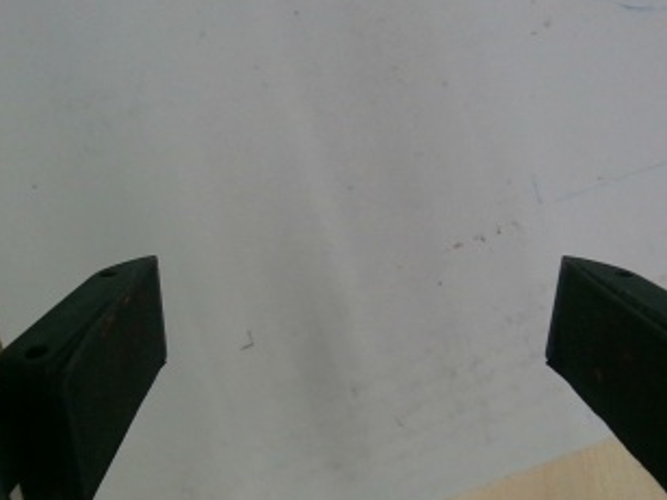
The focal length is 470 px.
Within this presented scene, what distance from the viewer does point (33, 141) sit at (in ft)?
0.633

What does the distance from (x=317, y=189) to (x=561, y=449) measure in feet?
0.594

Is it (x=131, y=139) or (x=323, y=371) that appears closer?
(x=131, y=139)

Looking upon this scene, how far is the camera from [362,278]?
0.725 feet

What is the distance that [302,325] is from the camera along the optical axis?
0.714 ft

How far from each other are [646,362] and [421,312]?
0.152 metres

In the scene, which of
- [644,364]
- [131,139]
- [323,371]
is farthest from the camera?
[323,371]

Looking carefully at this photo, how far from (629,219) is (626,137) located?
1.60 inches

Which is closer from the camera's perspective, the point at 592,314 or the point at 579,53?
the point at 592,314

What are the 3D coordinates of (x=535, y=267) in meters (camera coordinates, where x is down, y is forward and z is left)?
(0.009, 0.235, -0.099)

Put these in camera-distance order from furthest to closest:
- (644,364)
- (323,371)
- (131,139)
(323,371), (131,139), (644,364)

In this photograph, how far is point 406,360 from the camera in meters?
0.227

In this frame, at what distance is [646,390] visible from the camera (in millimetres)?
76

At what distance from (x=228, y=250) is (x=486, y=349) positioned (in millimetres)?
133

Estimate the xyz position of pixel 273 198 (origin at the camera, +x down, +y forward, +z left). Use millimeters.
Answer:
(-23, 212, 27)

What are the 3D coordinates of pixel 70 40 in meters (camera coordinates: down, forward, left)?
(-0.089, 0.193, 0.111)

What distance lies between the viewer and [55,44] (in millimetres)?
192

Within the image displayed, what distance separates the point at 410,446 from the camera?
0.230 meters

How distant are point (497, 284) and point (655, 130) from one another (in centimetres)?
11.1

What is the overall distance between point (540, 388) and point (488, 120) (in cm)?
13.5

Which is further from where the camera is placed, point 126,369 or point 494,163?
point 494,163

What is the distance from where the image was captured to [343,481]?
0.739ft

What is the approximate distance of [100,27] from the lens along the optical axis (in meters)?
0.194
